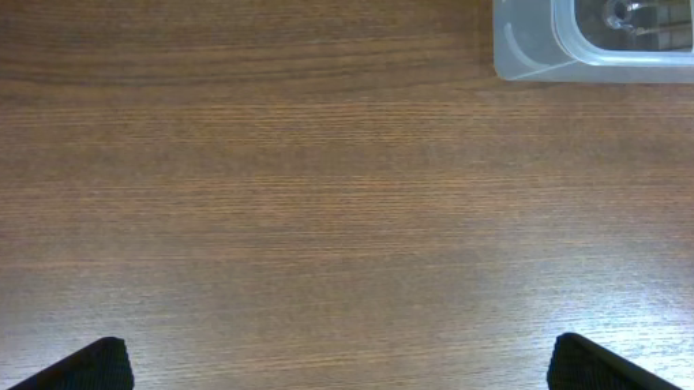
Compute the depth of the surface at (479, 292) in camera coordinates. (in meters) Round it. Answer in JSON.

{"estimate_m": 0.29}

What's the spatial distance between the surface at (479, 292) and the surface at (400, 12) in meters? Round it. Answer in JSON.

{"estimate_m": 0.18}

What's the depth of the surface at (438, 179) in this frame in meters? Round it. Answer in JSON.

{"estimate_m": 0.28}

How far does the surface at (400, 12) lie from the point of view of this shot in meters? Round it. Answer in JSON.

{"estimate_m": 0.27}

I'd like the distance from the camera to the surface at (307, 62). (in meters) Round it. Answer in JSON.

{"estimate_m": 0.27}

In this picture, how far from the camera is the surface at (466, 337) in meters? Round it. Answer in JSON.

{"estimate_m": 0.29}

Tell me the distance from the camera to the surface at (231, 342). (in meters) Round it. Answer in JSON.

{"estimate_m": 0.28}

